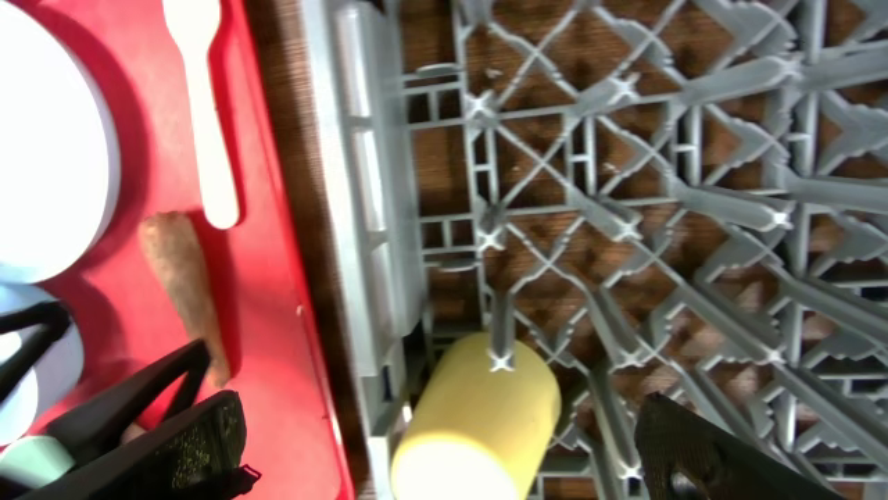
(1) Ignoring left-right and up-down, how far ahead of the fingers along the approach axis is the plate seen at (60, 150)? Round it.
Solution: 0.23 m
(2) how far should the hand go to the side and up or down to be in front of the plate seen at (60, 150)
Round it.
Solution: Left: 0.26 m and up: 0.01 m
